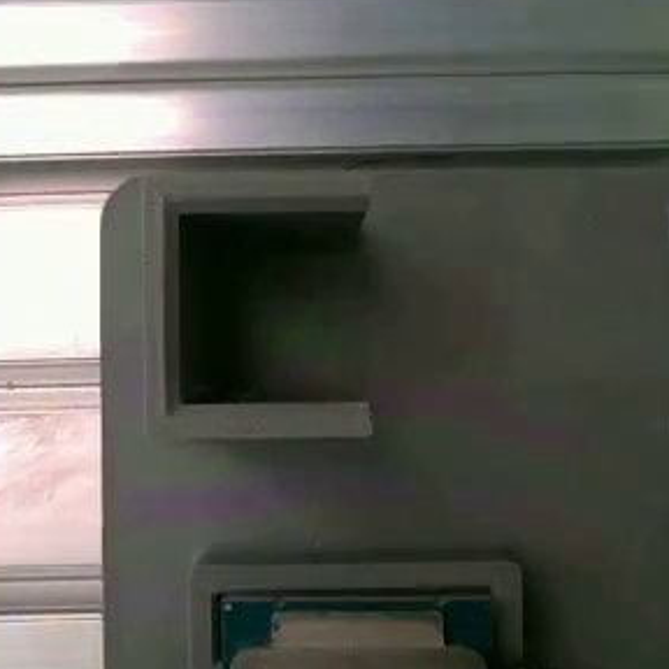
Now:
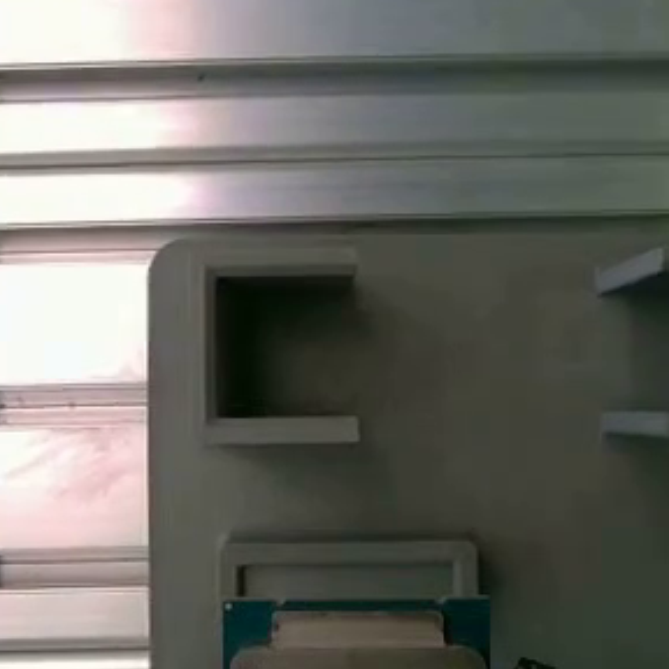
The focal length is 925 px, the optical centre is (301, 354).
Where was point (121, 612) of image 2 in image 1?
[67, 645]
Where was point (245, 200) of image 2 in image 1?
[224, 128]
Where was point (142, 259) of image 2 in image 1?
[96, 201]
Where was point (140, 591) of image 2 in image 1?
[93, 619]
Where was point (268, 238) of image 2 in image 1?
[254, 175]
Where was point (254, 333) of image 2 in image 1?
[235, 295]
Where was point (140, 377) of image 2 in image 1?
[92, 351]
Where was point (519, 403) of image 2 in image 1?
[572, 384]
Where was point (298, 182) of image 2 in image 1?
[292, 104]
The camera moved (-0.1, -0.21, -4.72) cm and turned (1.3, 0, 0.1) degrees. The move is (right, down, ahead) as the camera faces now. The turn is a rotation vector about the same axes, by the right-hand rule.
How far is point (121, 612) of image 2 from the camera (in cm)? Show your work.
Same point in image 1: (67, 645)
Lens distortion: small
Without the rotation = (67, 645) rotated by (-1.3, 0, -0.1) degrees = (66, 669)
Shift in y = 669 − 612 = 57 px
Pixels from centre = 669 − 354 = 315 px
Depth = (focal length × move down − pixels from centre × move ahead) ÷ shift = (925 × (-0.21) − 315 × (-4.72)) ÷ 57 = (-194.25 − (-1486.8)) ÷ 57 = 1292.55 ÷ 57 = 22.7 cm
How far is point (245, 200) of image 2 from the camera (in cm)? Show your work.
Same point in image 1: (224, 128)
Lens distortion: small
Without the rotation = (224, 128) rotated by (-1.3, 0, -0.1) degrees = (224, 150)
Shift in y = 150 − 200 = -50 px
Pixels from centre = 150 − 354 = -204 px
Depth = (focal length × move down − pixels from centre × move ahead) ÷ shift = (925 × (-0.21) − (-204) × (-4.72)) ÷ (-50) = (-194.25 − 962.88) ÷ (-50) = -1157.13 ÷ (-50) = 23.1 cm
